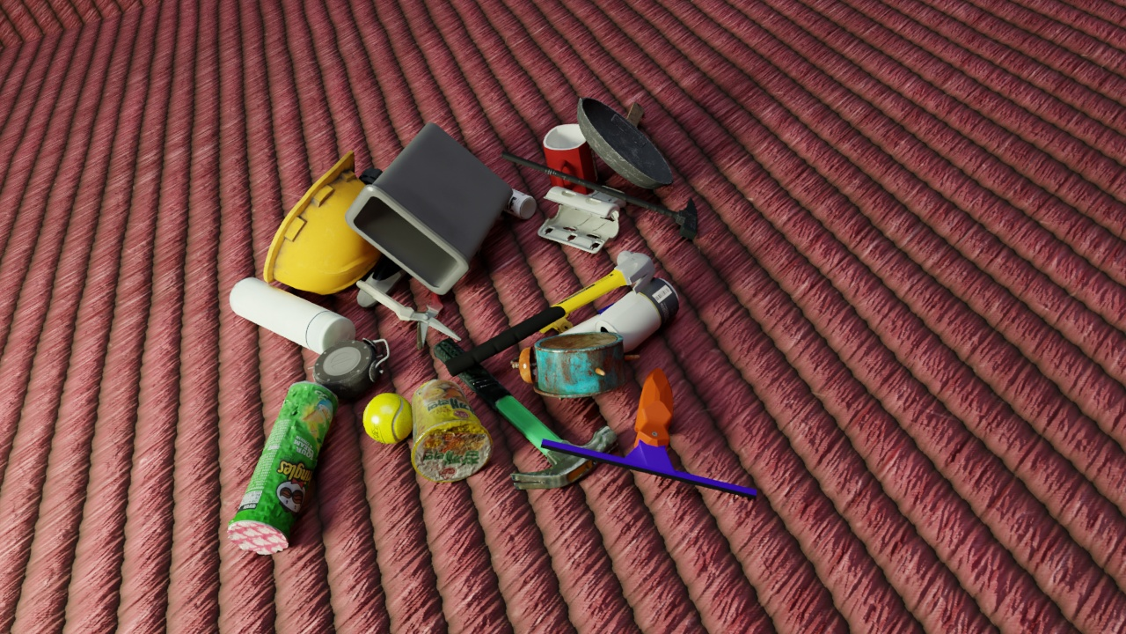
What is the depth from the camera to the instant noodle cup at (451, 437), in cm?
101.5
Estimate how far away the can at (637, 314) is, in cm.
111.2
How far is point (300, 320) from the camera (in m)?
1.214
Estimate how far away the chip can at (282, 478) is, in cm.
102.8
